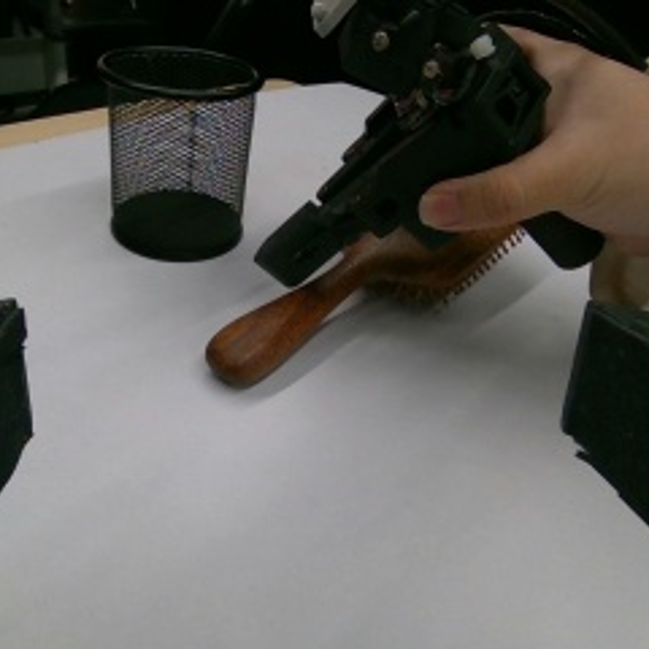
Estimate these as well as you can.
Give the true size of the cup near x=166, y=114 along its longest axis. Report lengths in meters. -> 0.13 meters
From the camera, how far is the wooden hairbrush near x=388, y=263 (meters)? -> 0.31 meters
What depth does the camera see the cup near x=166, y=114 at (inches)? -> 12 inches
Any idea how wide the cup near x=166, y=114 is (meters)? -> 0.07 meters
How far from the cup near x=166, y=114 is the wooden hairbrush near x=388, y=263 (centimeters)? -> 14 centimeters
